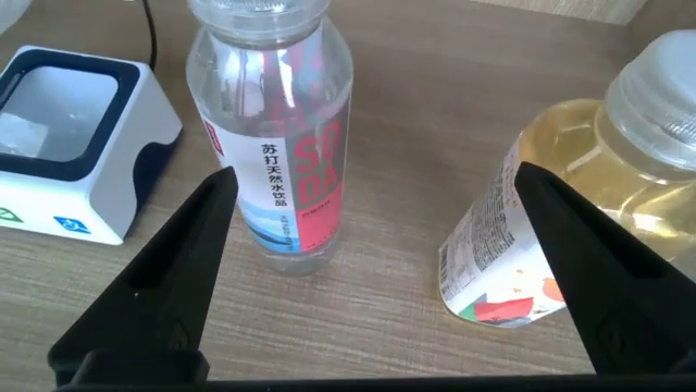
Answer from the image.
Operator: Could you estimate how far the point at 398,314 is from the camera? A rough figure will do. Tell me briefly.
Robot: Somewhere near 235 mm.
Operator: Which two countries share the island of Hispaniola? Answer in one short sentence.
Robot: Haiti and the Dominican Republic share Hispaniola.
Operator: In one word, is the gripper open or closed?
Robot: Open
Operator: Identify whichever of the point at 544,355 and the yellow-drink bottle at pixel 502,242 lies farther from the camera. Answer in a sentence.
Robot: The point at 544,355 is more distant.
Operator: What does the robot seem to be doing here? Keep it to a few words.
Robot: Reaching for a drink bottle
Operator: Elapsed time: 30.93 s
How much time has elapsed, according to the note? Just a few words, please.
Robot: 30.93 seconds
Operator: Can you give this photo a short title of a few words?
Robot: Gripper above two bottled drinks
